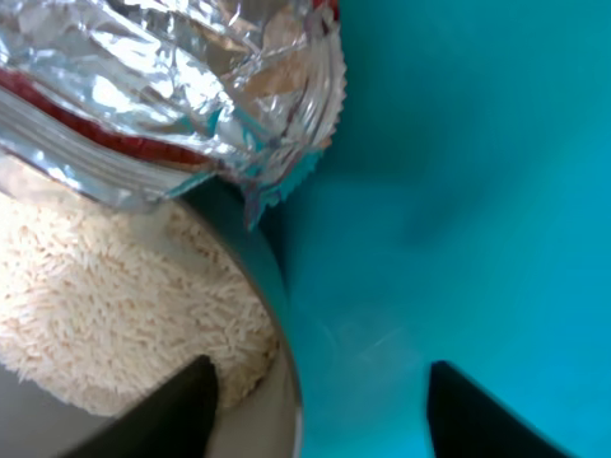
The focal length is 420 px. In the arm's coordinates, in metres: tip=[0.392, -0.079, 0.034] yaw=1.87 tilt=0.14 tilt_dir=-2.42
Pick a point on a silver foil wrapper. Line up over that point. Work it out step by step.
Silver foil wrapper: at (204, 76)
Where the gripper would land: (327, 301)
Gap right in the image: about -0.020 m
Gap up in the image: about 0.065 m
Image right, in the arm's axes = (cos(yaw), sin(yaw)) = (cos(1.87), sin(1.87)) = (-0.295, 0.956)
Image up, in the arm's axes = (-sin(yaw), cos(yaw)) = (-0.956, -0.295)
Move = gap right * image right + gap up * image up = -0.020 * (-0.295, 0.956) + 0.065 * (-0.956, -0.295) = (-0.056, -0.038) m
Goal = tip + move = (0.392, -0.079) + (-0.056, -0.038) = (0.336, -0.117) m
Length of the move = sqrt((-0.056)^2 + (-0.038)^2) = 0.068 m
Lined up to begin with (within 0.02 m)? 0.068 >= 0.02, so no
